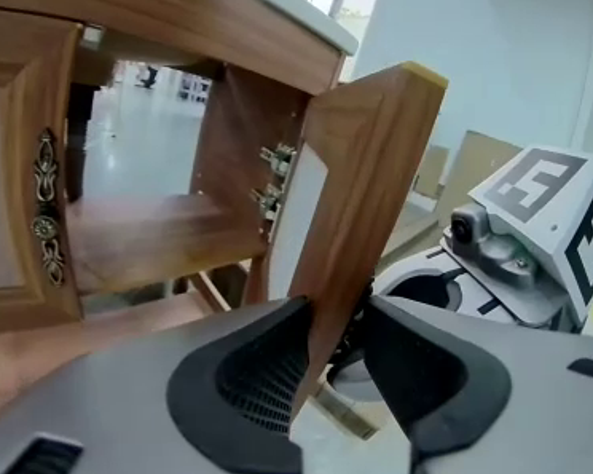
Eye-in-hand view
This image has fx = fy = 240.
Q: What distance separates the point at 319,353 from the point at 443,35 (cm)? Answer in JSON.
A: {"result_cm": 269.1}
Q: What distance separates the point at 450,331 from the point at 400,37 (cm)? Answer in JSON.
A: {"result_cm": 282.4}
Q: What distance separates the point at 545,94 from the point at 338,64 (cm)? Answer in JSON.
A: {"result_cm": 224.9}
